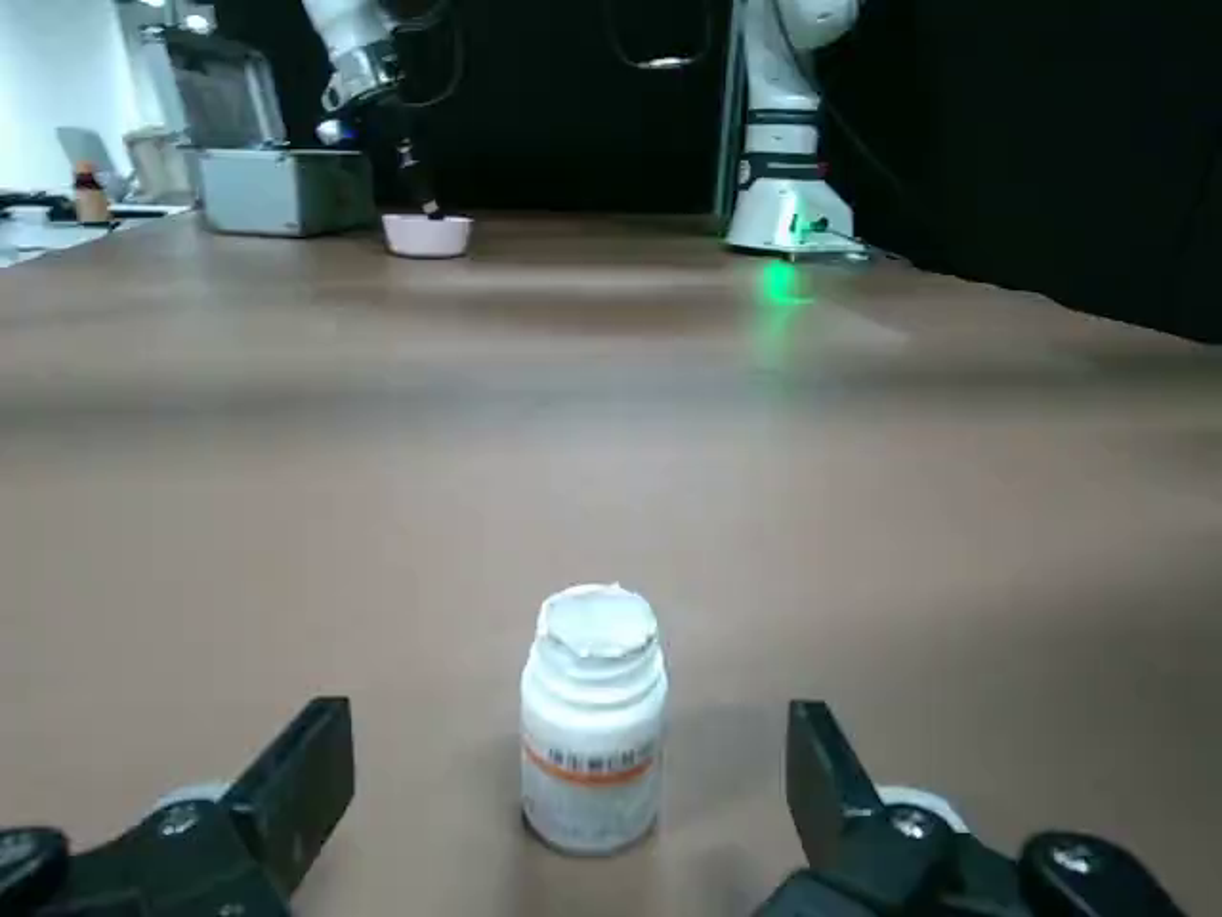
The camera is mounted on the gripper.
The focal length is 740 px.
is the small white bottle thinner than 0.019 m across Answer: No
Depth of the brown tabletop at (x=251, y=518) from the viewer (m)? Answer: Approximately 0.312 m
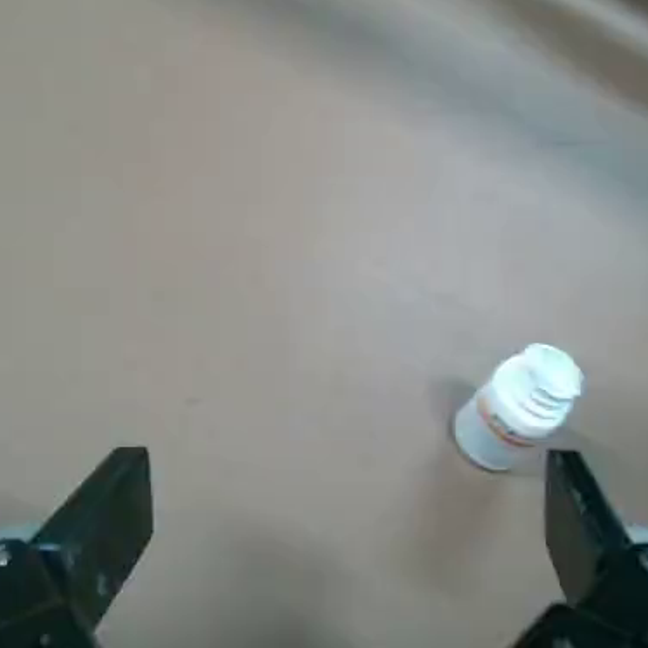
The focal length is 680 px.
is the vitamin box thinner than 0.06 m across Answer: Yes
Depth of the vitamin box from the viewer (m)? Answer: Approximately 0.269 m
